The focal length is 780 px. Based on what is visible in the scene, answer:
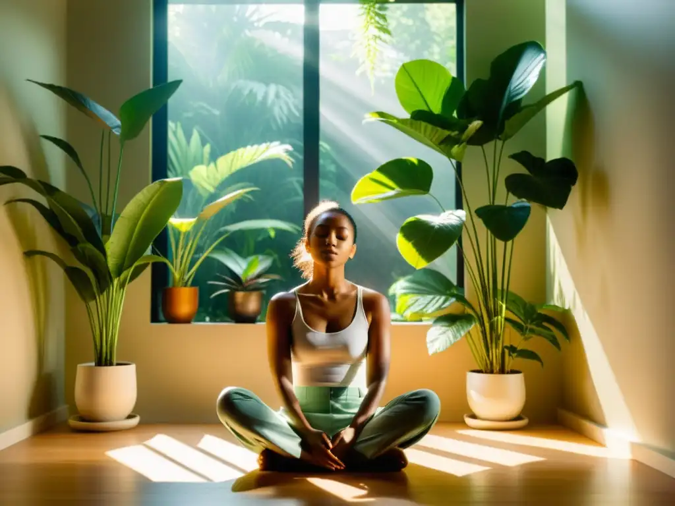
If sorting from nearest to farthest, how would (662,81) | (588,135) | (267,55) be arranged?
1. (662,81)
2. (588,135)
3. (267,55)

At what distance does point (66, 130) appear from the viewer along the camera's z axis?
4031mm

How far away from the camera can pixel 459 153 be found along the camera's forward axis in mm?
3498

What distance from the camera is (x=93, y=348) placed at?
3947 millimetres

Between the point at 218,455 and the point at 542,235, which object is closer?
the point at 218,455

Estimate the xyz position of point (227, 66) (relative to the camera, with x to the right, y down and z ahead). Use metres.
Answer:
(-0.59, -1.00, 4.16)

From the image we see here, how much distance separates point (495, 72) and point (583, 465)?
177 cm

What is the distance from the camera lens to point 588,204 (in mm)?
3451

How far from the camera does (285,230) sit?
13.6ft

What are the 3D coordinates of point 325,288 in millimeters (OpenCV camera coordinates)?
(-46, 136, 2955)

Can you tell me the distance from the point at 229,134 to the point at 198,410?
1452 millimetres

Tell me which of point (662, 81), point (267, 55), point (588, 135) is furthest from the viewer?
point (267, 55)

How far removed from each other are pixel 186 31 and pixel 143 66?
1.08 ft

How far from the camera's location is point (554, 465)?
9.30 ft

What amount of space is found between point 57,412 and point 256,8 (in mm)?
2321

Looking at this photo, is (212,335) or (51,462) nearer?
(51,462)

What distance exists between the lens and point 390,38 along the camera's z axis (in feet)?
13.5

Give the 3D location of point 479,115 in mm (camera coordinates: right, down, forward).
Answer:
(649, -628, 3557)

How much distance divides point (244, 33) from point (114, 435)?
2.16 meters

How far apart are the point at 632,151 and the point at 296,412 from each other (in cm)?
163

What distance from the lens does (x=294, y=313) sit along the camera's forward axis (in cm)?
291

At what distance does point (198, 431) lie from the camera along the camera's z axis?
3609 mm
